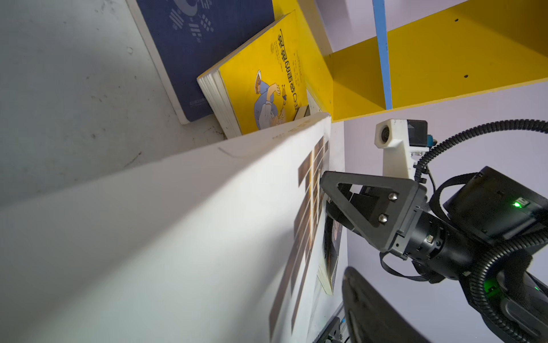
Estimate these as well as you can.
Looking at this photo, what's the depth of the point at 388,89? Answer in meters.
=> 0.384 meters.
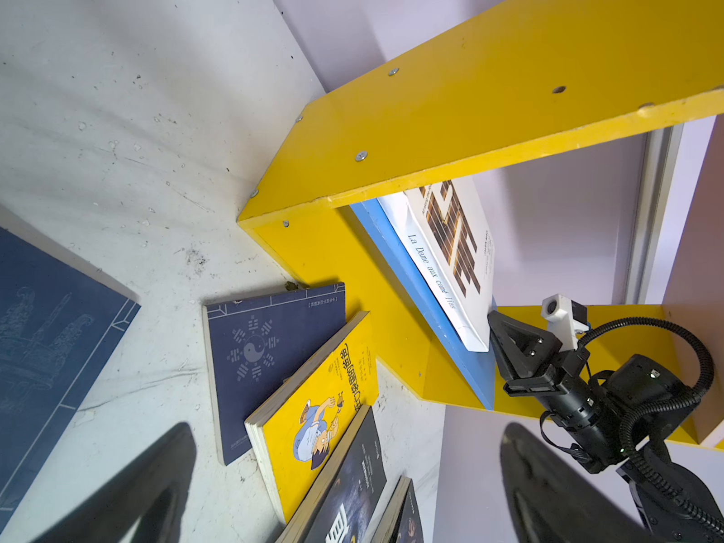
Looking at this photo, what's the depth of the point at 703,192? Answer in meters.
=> 0.344 meters.
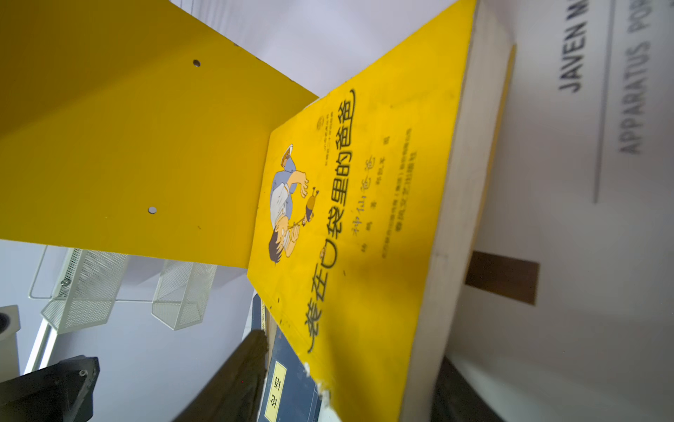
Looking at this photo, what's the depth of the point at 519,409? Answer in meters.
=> 0.069 meters.
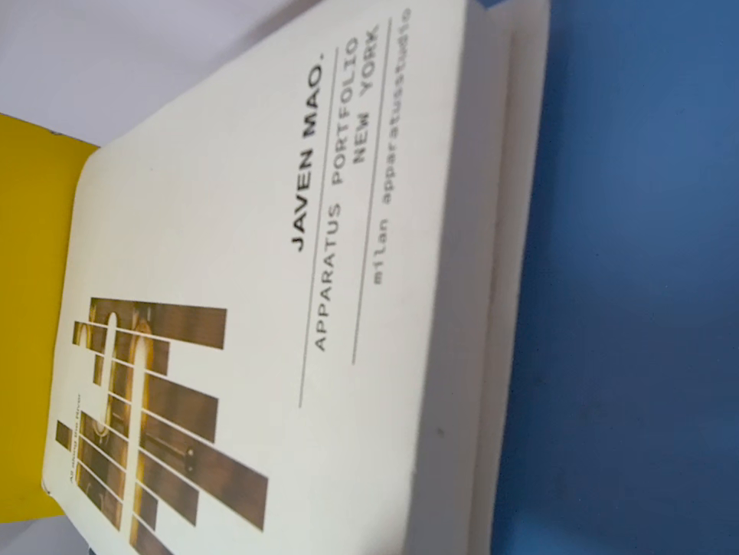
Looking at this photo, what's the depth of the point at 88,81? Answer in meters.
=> 0.447 meters.
